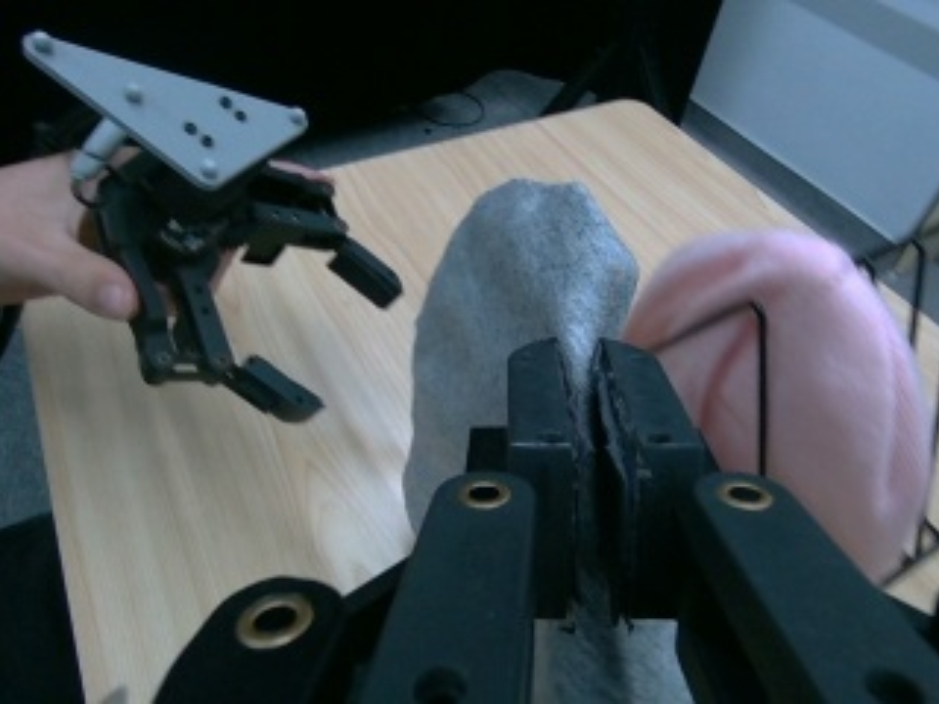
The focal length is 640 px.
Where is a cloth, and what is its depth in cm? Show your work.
Pixel: (846, 403)
Endpoints: (696, 241), (912, 530)
Size in pixels = √((912 - 696)² + (530 - 241)²) = 361 px
Physical size ≈ 13.7 cm
Distance from the camera = focal length × physical size / size in pixels = 640 × 13.7 / 361 = 24.3 cm
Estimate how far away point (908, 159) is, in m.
1.35
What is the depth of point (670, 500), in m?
0.08
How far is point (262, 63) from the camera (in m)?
1.42
